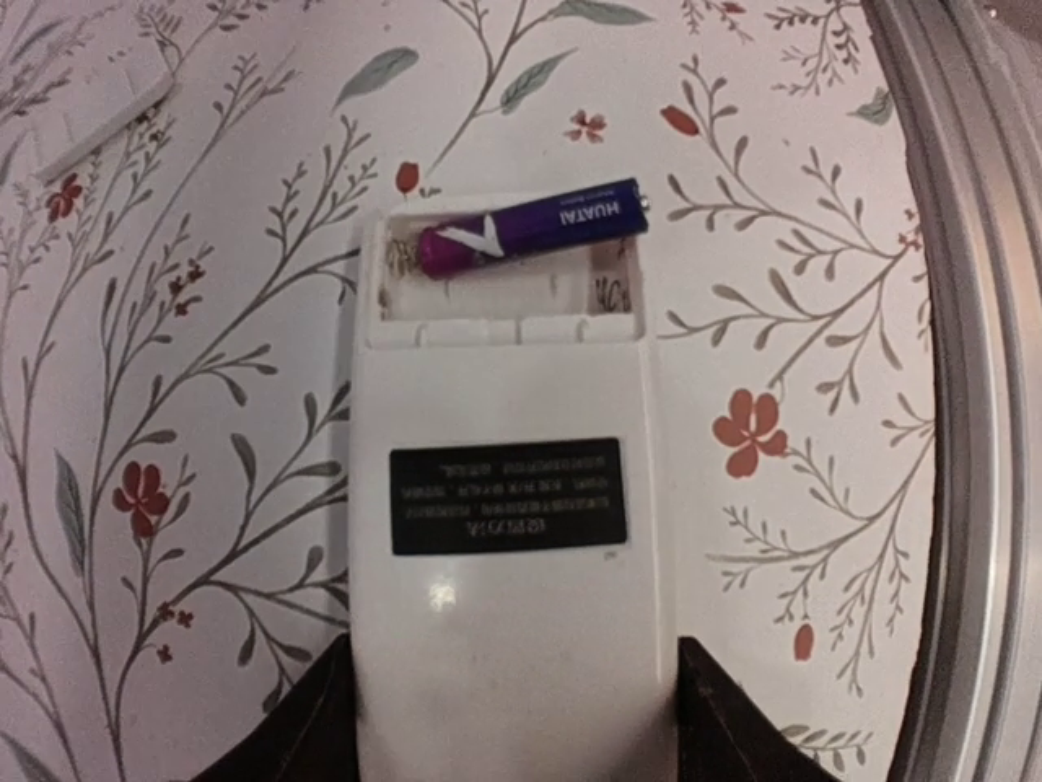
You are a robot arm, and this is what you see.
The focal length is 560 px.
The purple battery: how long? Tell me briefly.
close to 4.3 cm
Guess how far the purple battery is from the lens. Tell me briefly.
Roughly 9.6 cm.
